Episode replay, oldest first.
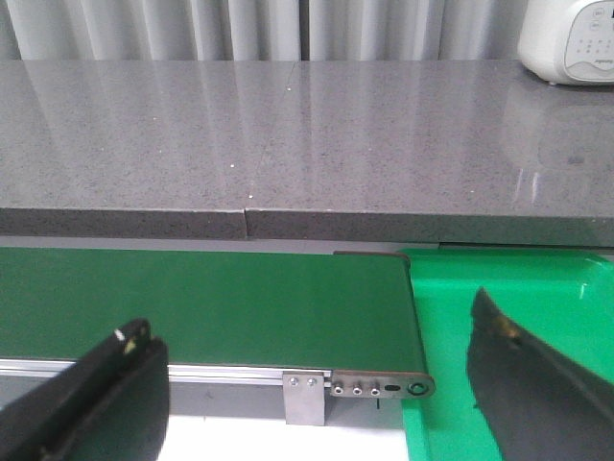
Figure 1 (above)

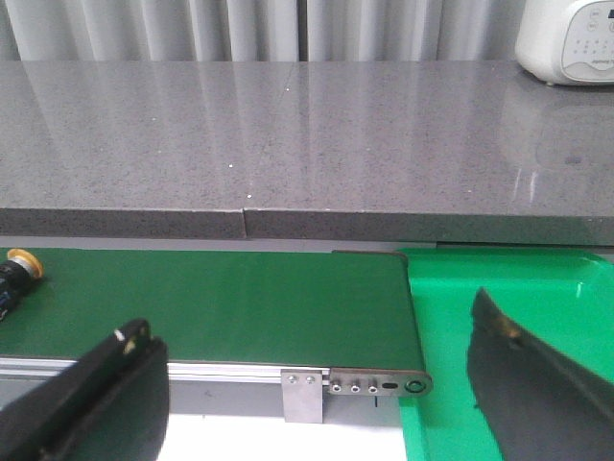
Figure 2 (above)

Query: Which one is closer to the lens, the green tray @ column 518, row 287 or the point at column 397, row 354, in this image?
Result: The point at column 397, row 354
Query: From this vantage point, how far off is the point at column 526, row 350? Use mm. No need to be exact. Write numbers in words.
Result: Ninety millimetres
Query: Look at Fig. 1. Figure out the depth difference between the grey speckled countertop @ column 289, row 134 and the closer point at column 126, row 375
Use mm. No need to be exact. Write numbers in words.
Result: Six hundred twenty-four millimetres
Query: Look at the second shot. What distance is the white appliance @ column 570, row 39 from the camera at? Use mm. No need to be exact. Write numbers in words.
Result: Seven hundred ninety millimetres
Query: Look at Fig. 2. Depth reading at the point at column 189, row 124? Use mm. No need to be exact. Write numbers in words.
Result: Seven hundred sixty-three millimetres
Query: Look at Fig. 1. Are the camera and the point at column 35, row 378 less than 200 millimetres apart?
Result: No
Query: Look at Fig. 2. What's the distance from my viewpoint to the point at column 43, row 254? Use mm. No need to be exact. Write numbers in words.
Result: Five hundred eight millimetres
